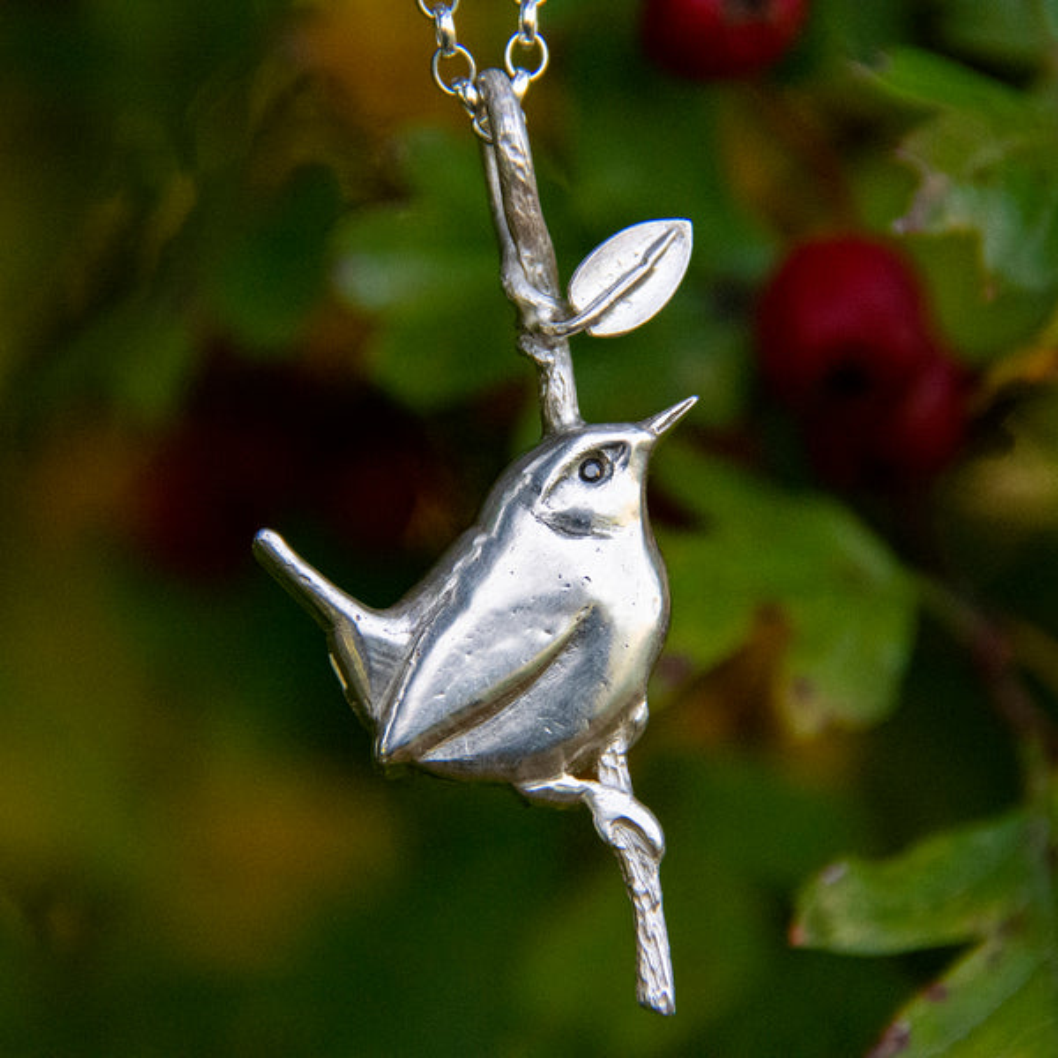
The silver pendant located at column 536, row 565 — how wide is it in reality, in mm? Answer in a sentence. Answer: The real width of the silver pendant located at column 536, row 565 is roughly 20 mm.
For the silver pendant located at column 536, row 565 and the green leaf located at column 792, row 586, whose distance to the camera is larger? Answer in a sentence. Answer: Measured from the camera, the farther of the silver pendant located at column 536, row 565 and the green leaf located at column 792, row 586 is the green leaf.
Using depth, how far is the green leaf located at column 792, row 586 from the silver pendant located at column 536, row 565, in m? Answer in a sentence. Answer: Measured in 3D, the distance from the green leaf located at column 792, row 586 to the silver pendant located at column 536, row 565 is 0.030 m.
